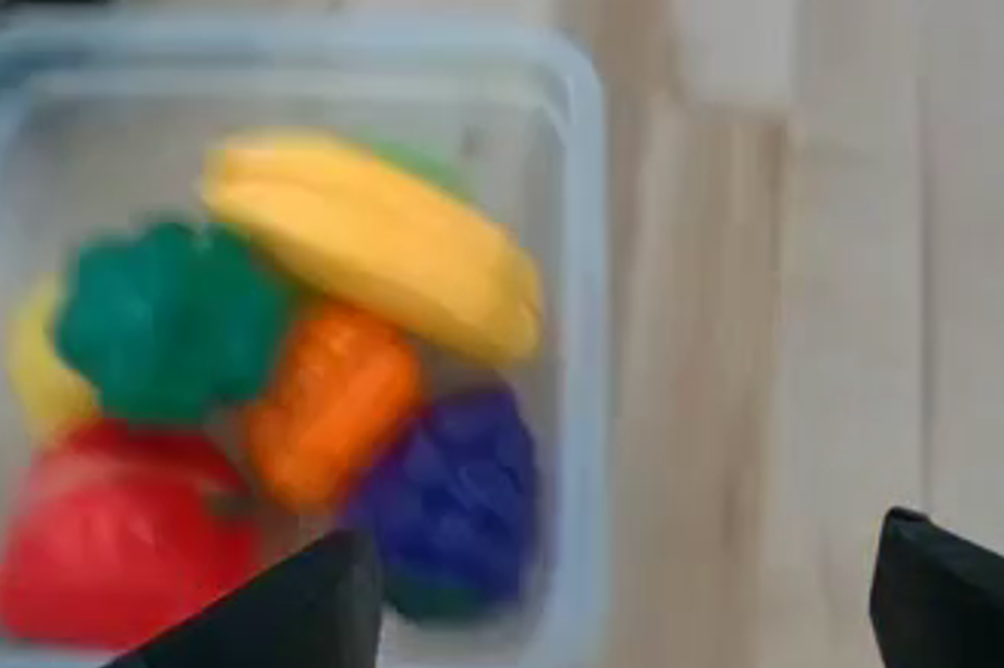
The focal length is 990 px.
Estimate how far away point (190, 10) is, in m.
0.346
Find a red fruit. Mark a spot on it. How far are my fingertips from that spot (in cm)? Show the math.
Where the fingertips would meet: at (620, 564), depth ≈ 11.0 cm
Red fruit: at (129, 538), depth ≈ 21.7 cm
Ahead = object depth - fingertip depth = 21.7 - 11.0 = 10.7 cm
Right of the fingertips ≈ -9.8 cm
Down from the fingertips ≈ 1.3 cm
Distance = sqrt(ahead^2 + right^2 + down^2) = sqrt(10.7^2 + (-9.8)^2 + 1.3^2) = 14.6 cm
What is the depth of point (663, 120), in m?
0.328
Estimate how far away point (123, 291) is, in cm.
20.6
